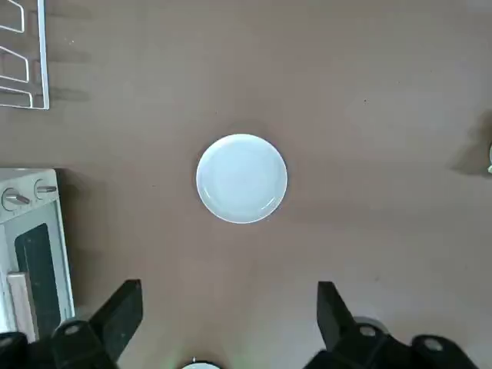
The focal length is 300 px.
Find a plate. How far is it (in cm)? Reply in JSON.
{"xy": [241, 171], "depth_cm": 61.6}
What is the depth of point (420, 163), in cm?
62.6
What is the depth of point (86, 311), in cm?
69.4
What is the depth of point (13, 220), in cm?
48.4
